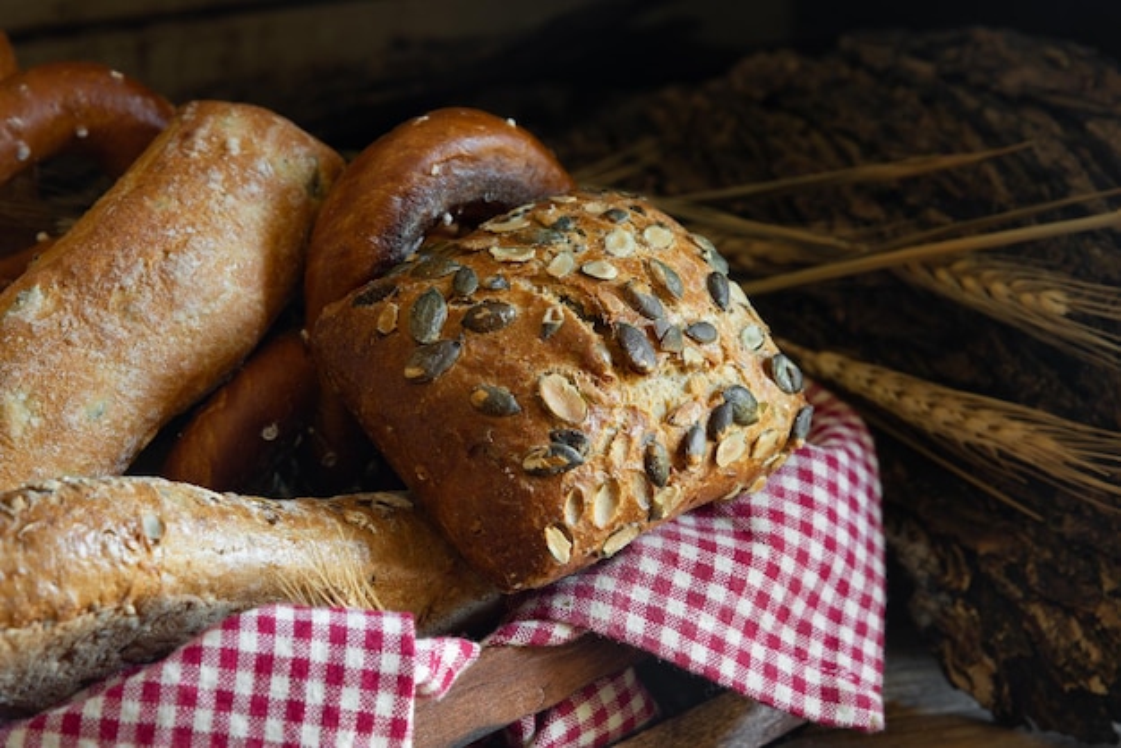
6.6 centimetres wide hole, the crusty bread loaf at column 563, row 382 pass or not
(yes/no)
no

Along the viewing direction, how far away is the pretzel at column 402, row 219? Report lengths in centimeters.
45.4 centimetres

